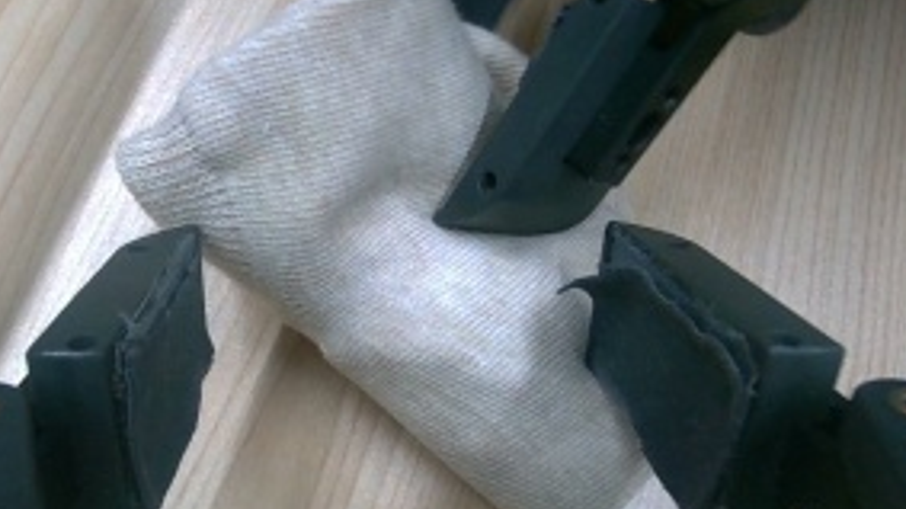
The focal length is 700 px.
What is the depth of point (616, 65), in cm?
9.3
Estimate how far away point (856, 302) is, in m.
0.126
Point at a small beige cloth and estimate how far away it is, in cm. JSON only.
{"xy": [302, 155], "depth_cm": 9.5}
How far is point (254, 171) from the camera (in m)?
0.090
